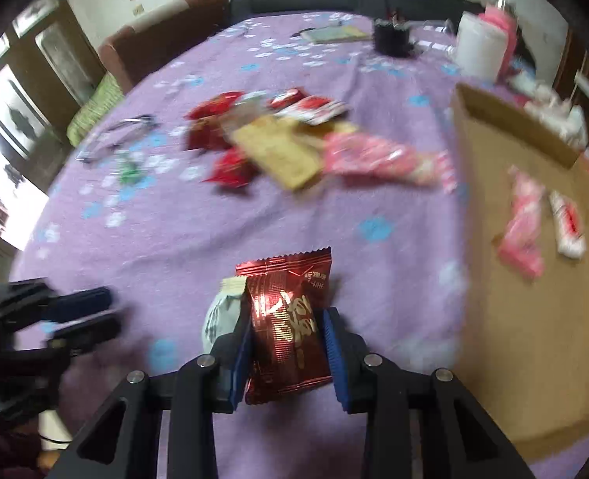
Relative to the camera, the spot at (x=429, y=151) sits at a depth of 6.6 inches.
Of the spot at (x=408, y=61) and the spot at (x=258, y=226), the camera is farther from the spot at (x=408, y=61).
Looking through the camera, the spot at (x=481, y=281) is about 4.6 inches away.
